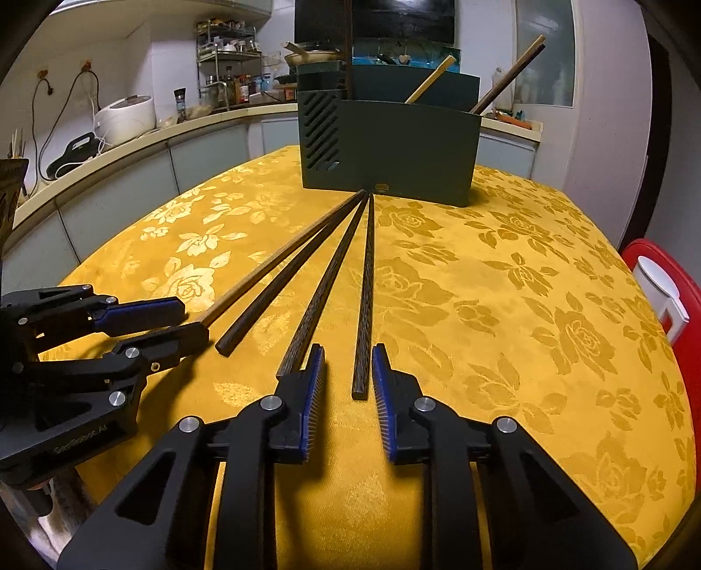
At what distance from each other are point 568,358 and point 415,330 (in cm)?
10.6

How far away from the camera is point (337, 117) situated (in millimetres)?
262

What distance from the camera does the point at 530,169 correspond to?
76.6 centimetres

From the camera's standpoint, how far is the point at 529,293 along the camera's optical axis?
17.1cm

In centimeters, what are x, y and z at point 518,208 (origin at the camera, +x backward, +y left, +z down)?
(-30.6, -23.6, -11.0)

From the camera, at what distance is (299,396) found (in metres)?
0.082

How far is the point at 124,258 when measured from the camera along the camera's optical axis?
21.0 centimetres

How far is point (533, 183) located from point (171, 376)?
2.087 ft

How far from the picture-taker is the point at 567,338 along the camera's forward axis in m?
0.136

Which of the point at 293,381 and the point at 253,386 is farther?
the point at 253,386

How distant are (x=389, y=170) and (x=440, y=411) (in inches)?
10.90

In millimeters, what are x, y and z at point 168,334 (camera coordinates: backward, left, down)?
(-111, 88, 23)

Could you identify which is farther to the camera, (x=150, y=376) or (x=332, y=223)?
(x=332, y=223)

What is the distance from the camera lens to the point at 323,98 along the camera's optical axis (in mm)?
249

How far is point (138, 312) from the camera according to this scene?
122 millimetres

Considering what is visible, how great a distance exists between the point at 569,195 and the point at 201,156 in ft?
4.054
